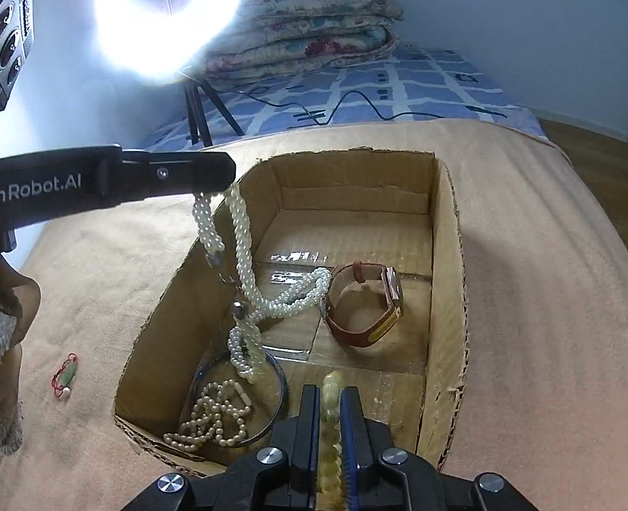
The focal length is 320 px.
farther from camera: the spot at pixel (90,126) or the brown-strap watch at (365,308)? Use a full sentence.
Checking the spot at pixel (90,126) against the brown-strap watch at (365,308), the farther from the camera turns out to be the spot at pixel (90,126).

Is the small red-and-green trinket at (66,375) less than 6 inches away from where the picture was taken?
nope

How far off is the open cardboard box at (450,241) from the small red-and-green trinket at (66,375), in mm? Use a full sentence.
The direct distance between the small red-and-green trinket at (66,375) and the open cardboard box at (450,241) works out to 372 millimetres.

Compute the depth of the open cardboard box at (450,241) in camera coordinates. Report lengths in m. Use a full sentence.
Measured from the camera, the open cardboard box at (450,241) is 0.190 metres away.

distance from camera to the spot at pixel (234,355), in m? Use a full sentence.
In this image, the depth of the spot at pixel (234,355) is roughly 0.203 metres.

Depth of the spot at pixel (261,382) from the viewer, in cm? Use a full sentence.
The spot at pixel (261,382) appears at a camera distance of 19.1 centimetres.

